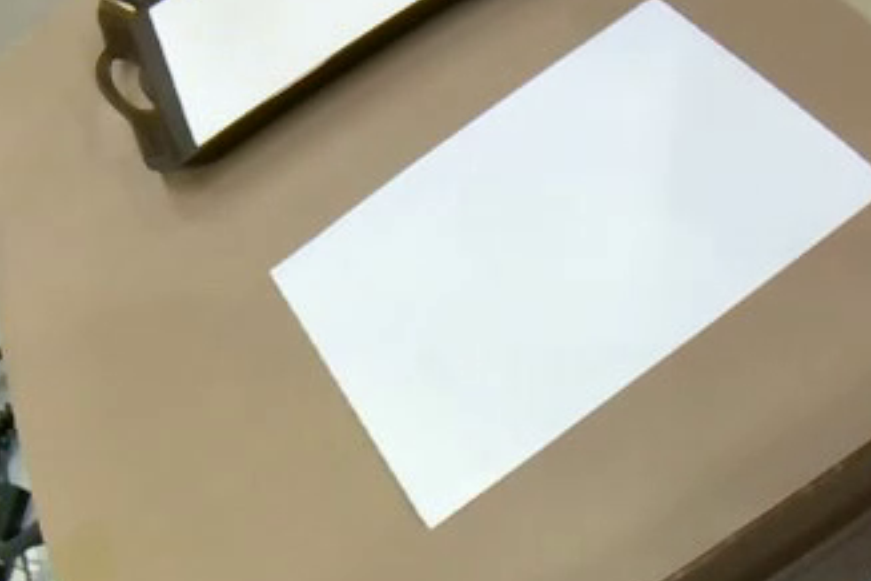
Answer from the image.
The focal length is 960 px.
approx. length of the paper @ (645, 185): 0.301 meters
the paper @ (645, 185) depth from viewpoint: 0.520 meters
